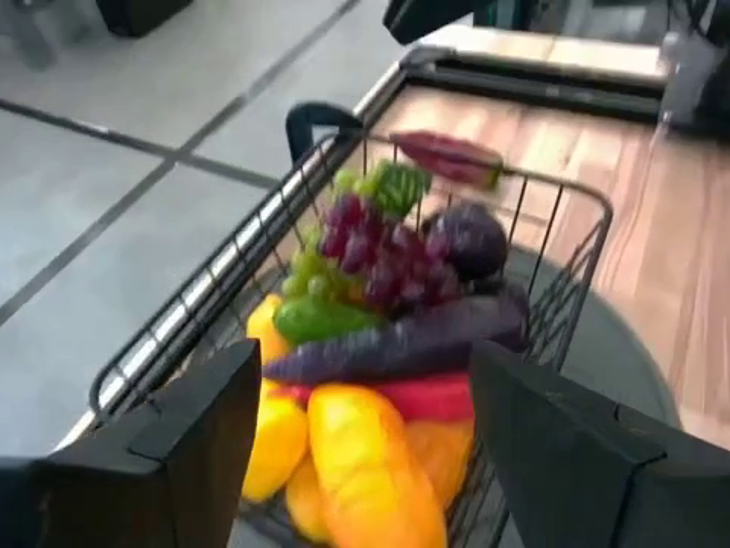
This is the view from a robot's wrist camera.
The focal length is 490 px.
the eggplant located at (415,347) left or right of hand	right
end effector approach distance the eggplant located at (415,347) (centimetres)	16.8
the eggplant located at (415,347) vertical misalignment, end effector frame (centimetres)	8.5 down
